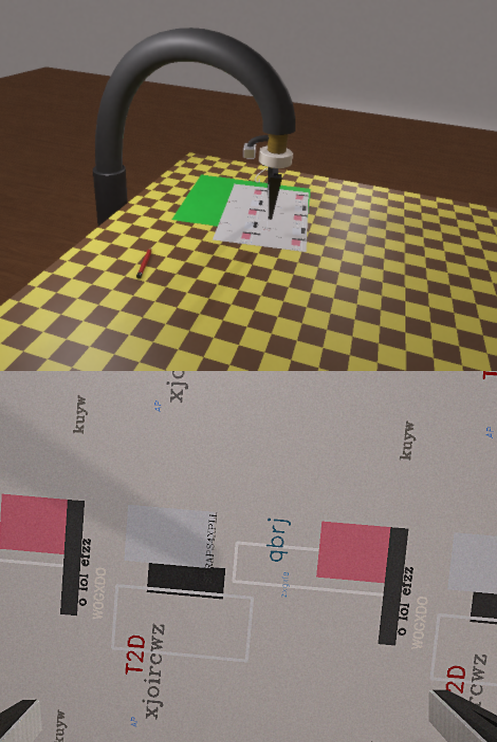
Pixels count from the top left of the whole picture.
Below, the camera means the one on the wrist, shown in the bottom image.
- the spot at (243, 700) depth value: 17.3 centimeters.
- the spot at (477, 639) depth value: 17.2 centimeters.
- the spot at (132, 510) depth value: 16.5 centimeters.
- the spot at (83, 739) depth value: 17.3 centimeters.
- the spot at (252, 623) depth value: 17.0 centimeters.
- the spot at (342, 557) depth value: 16.8 centimeters.
